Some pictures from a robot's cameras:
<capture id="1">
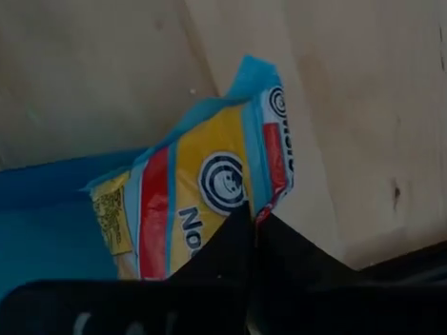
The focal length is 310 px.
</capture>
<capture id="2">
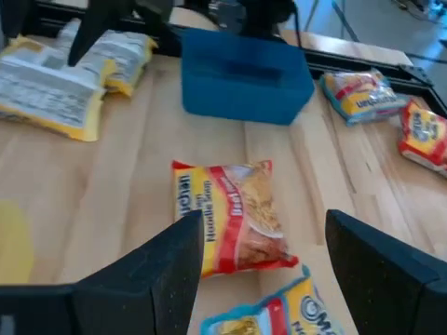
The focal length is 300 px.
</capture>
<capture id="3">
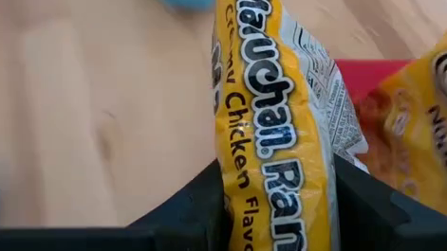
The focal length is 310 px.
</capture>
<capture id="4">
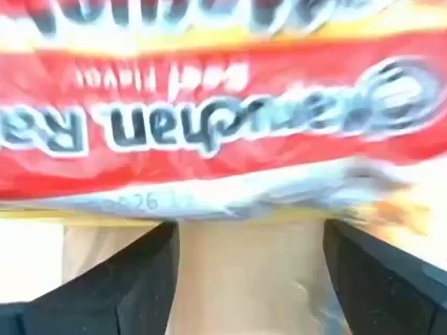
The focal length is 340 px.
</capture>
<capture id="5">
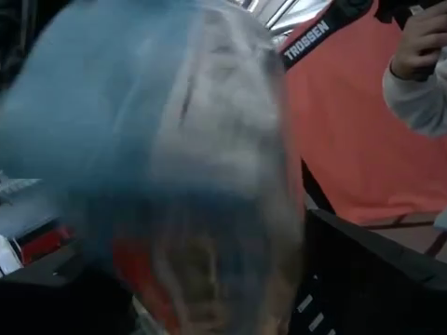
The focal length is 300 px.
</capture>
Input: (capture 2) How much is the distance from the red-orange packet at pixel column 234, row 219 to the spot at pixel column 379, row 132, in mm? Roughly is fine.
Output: 340 millimeters
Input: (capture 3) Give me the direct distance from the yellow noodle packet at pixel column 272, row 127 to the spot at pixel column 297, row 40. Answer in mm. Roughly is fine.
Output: 32 millimeters
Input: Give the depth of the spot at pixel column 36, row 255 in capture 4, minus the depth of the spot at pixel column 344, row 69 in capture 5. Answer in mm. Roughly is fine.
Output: -2215 millimeters
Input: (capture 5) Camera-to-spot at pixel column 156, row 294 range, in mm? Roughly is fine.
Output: 72 millimeters
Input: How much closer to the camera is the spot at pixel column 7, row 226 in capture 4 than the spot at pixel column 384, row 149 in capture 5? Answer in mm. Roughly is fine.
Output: 2313 millimeters
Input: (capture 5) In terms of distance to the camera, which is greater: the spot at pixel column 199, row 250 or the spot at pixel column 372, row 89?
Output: The spot at pixel column 372, row 89
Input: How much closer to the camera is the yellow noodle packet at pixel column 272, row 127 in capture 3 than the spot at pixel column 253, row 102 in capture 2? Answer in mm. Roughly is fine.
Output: 345 millimeters
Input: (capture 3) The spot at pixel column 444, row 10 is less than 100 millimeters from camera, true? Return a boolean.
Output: False
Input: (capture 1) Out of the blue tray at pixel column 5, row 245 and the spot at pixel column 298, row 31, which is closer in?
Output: The spot at pixel column 298, row 31
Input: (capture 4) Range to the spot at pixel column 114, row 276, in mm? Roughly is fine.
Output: 67 millimeters
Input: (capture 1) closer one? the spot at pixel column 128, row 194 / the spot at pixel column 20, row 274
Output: The spot at pixel column 128, row 194
